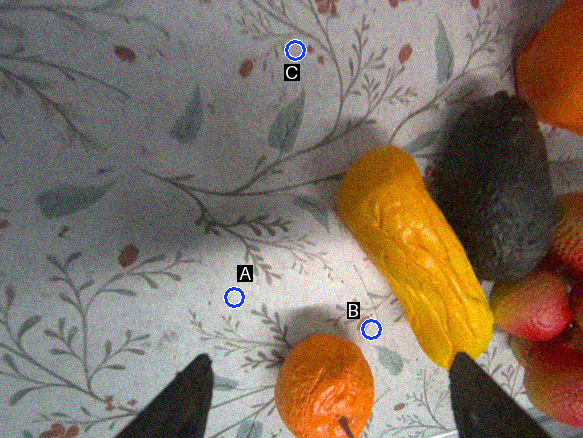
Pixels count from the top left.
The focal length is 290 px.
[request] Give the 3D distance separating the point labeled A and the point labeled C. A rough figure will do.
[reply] 5 inches
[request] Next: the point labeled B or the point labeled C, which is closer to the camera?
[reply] the point labeled C
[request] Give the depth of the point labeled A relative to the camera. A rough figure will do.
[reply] 6 inches
